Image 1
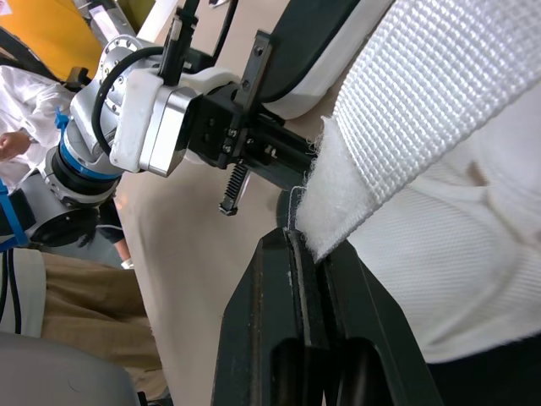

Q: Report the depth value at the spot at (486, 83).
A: Somewhere near 5 cm.
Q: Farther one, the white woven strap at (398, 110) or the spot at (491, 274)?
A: The spot at (491, 274), by depth.
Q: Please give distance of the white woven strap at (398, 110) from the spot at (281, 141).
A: 14 cm or so.
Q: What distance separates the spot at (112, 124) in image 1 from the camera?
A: The spot at (112, 124) in image 1 sits about 23 cm away.
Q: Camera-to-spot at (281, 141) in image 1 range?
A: Close to 19 cm.
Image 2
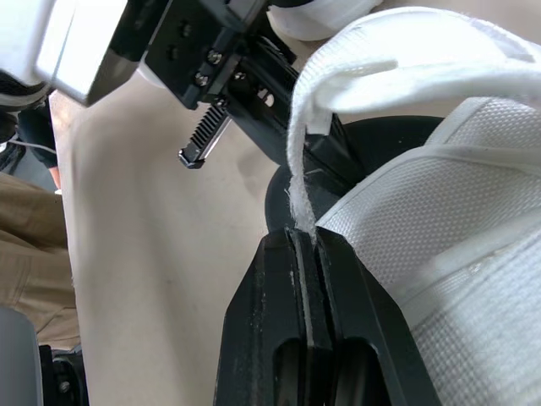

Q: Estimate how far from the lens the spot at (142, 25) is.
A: The camera is 10 cm from the spot at (142, 25).
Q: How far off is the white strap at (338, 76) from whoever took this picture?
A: Close to 8 cm.
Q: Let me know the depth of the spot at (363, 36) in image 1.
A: I'd say 25 cm.
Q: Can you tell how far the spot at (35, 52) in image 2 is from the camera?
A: It's 9 cm away.
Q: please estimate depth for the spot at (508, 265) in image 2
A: 7 cm, roughly.
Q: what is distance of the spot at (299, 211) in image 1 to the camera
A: Depth: 8 cm.
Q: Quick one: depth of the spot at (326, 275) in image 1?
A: 7 cm, roughly.
